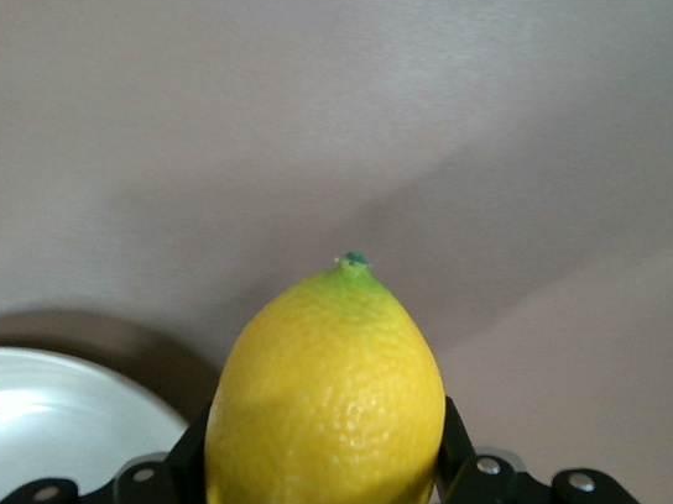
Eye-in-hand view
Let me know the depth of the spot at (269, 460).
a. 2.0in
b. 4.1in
b
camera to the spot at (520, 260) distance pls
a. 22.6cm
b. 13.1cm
a
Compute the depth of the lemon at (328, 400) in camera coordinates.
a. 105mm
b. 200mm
a
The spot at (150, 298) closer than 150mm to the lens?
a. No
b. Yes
a
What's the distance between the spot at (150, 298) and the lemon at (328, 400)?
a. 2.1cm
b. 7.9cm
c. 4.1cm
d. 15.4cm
d
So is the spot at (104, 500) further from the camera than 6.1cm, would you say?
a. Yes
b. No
a
